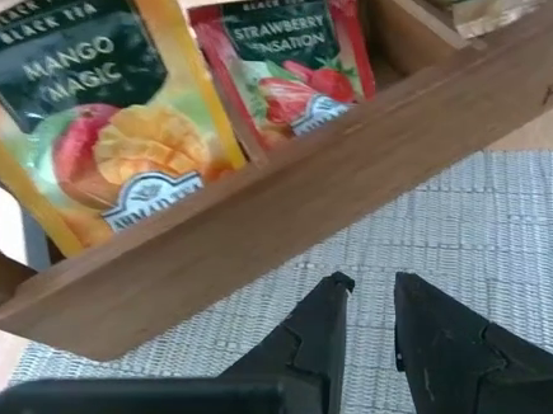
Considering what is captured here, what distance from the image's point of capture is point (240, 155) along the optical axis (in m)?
0.132

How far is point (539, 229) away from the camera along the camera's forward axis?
0.133 meters

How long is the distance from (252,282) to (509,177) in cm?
10.5

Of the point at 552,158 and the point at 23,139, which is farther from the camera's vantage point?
the point at 552,158

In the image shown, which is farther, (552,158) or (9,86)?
(552,158)

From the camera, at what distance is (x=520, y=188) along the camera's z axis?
0.470ft

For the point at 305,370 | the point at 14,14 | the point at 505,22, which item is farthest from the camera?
the point at 505,22

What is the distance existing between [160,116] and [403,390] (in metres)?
0.109

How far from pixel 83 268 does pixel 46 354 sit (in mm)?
67

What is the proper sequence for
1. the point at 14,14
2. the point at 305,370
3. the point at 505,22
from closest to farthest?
the point at 305,370 → the point at 14,14 → the point at 505,22

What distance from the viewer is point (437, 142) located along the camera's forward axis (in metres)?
0.143

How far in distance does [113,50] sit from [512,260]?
0.138 metres

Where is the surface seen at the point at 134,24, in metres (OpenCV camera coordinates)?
(-0.037, -0.048, 0.114)

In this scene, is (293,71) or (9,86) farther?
(293,71)

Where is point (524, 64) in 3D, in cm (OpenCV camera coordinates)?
(8.5, -5.0, 13.3)

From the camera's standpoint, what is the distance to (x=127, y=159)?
12.6 cm

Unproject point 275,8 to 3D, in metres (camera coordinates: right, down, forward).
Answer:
(0.000, -0.070, 0.146)

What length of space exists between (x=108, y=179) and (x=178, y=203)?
0.073 ft

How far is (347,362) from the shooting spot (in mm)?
130

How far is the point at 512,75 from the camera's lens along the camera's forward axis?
0.134 metres

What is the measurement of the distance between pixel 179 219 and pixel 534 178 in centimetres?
12.7

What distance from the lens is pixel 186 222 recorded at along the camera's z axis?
0.395ft

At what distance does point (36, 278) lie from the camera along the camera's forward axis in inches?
4.80
